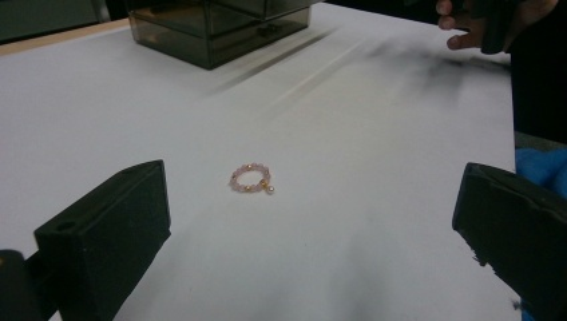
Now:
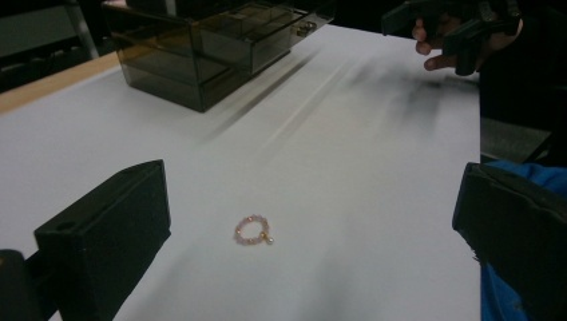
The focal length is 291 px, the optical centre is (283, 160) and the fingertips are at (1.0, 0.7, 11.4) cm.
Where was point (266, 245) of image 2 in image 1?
[266, 193]
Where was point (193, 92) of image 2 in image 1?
[201, 47]
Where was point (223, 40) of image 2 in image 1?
out of view
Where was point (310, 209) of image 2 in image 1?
[319, 163]
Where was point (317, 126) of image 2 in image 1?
[331, 90]
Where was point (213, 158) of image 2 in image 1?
[215, 110]
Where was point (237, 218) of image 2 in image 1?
[235, 164]
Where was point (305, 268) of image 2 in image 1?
[308, 220]
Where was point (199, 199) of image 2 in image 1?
[196, 145]
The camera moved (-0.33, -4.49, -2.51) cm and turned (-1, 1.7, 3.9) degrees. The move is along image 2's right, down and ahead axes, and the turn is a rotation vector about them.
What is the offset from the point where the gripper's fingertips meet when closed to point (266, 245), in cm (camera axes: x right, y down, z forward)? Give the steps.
In image 1: (266, 193)
Lens distortion: small
Without the rotation = (266, 193) rotated by (1, -1.7, -3.9) degrees = (259, 189)
Shift in y = 189 - 245 = -56 px
Pixels from centre = 189 - 160 = 29 px
Depth = (focal length * move down - pixels from centre * move ahead) / shift = (291 * (-4.49) - 29 * (-2.51)) / (-56) = (-1306.59 - (-72.79)) / (-56) = -1233.8 / (-56) = 22.0 cm
Right of the camera = (x - centre x) * depth / focal length = (266 - 283) * 22.0 / 291 = -1.3 cm
Down from the camera = (y - centre y) * depth / focal length = (245 - 160) * 22.0 / 291 = 6.4 cm
From the fingertips = (right, down, depth) - fingertips = (-1.3, 6.4, 22.0) - (1.0, 0.7, 11.4) = (-2.3, 5.7, 10.6) cm
Would closing now pinch that exact spot? no
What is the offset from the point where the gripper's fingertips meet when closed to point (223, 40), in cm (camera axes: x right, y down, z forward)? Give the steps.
In image 1: out of view, so can't triangulate
Estimated depth: about 28.0 cm
Right of the camera = (x - centre x) * depth / focal length = (223 - 283) * 28.0 / 291 = -5.8 cm
Down from the camera = (y - centre y) * depth / focal length = (40 - 160) * 28.0 / 291 = -11.5 cm
From the fingertips = (right, down, depth) - fingertips = (-5.8, -11.5, 28.0) - (1.0, 0.7, 11.4) = (-6.8, -12.2, 16.6) cm
Would closing now pinch that exact spot? no
